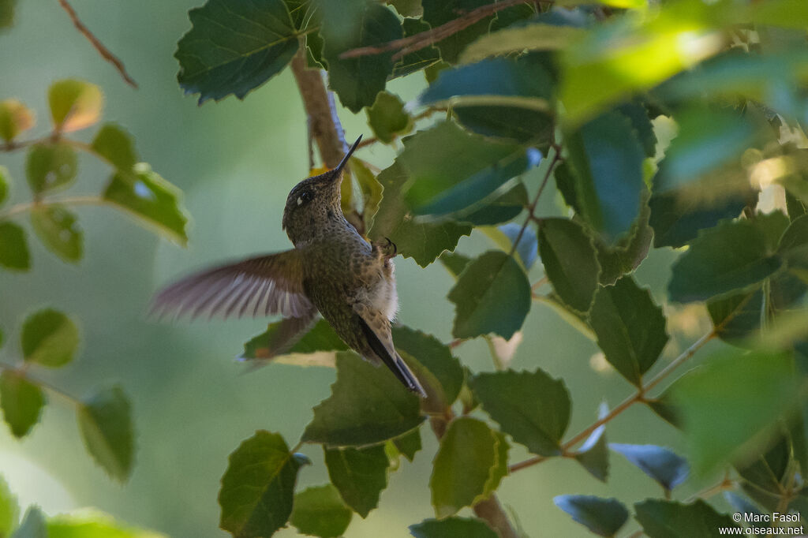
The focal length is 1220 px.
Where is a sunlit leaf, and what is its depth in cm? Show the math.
Position in the image: (363, 407)
Opposite edges: (306, 427), (416, 396)
Apparent size = √((416 - 306)² + (427 - 396)²) = 114 px
Actual size ≈ 3.5 cm
Distance = focal length · actual size / apparent size = 1220 · 3.5 / 114 = 37.5 cm
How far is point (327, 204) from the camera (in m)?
0.482
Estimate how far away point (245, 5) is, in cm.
34.5
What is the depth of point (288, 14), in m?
0.346
